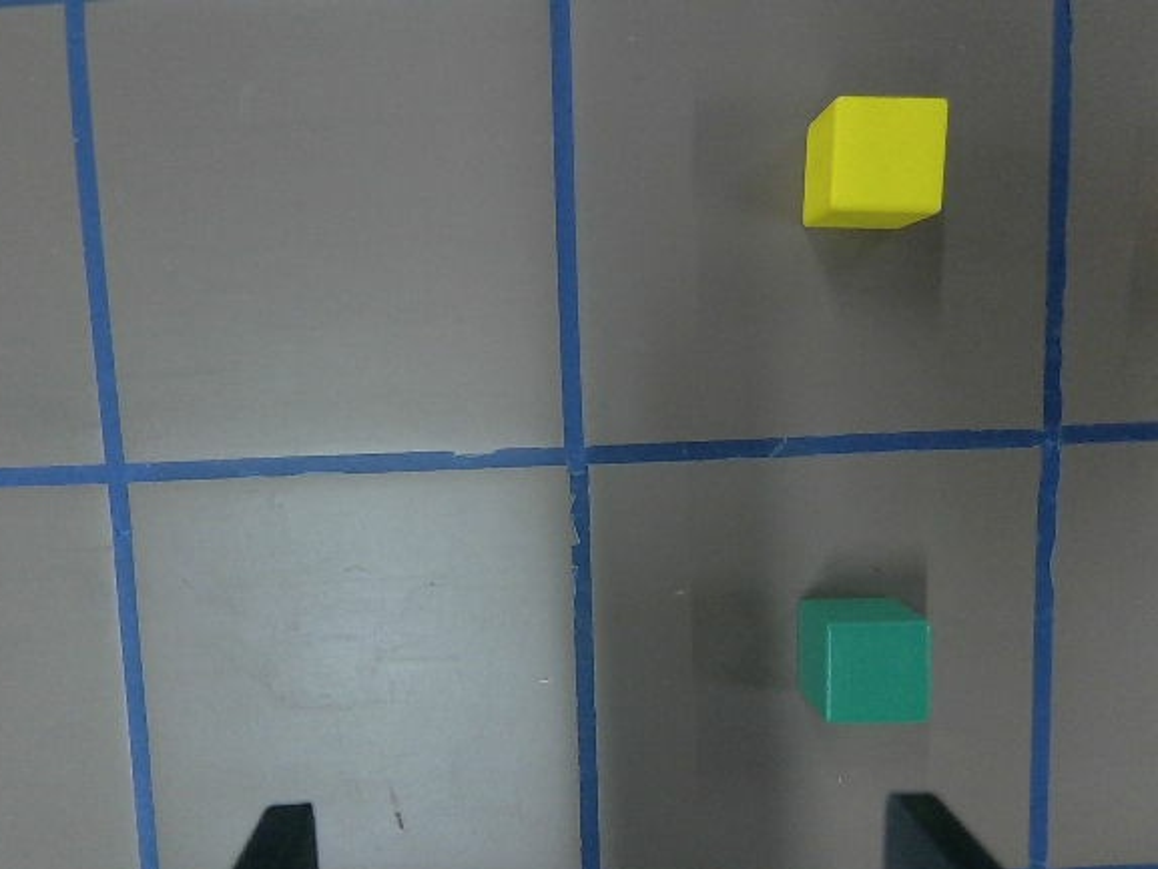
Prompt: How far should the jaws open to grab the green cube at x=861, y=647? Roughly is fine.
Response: 6 cm

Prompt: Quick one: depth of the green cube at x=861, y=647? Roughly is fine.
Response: 44 cm

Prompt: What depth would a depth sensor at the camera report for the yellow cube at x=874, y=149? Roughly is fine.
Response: 41 cm

